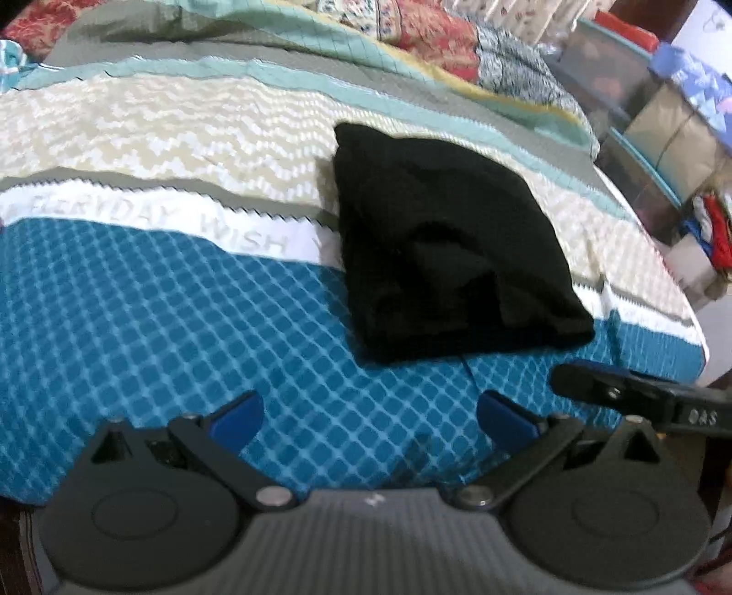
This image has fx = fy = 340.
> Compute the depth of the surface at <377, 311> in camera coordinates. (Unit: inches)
The surface at <377, 311> sits about 7.4 in away.
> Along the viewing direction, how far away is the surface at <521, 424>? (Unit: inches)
It's roughly 4.0 in from the lens.
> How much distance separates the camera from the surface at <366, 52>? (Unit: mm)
I'd say 497 mm.
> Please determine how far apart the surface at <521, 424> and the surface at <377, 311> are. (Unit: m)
Close to 0.105 m.
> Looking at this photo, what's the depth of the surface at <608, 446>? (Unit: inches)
2.7 in.
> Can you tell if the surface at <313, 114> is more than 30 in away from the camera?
No.
